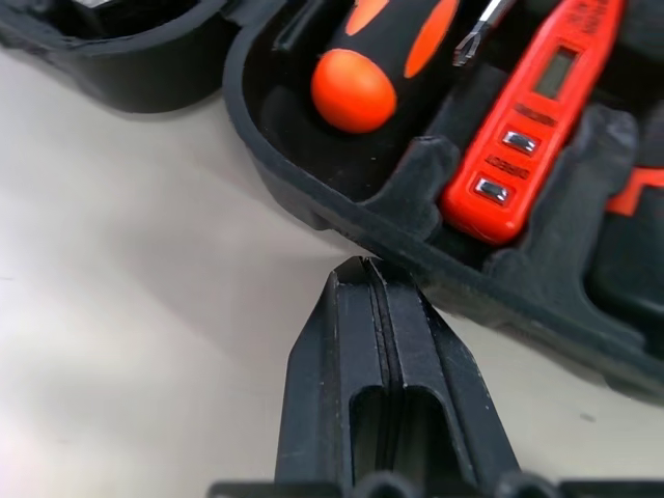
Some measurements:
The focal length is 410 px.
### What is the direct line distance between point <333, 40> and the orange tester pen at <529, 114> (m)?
0.050 meters

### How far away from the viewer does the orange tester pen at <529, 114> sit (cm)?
Its depth is about 9.5 centimeters.

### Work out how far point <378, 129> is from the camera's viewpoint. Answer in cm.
Its depth is about 10.7 centimeters.

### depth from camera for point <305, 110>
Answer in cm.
10.4 centimeters from the camera.

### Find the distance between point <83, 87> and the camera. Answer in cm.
That's 11.1 centimeters.

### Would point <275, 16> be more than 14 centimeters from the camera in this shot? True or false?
False

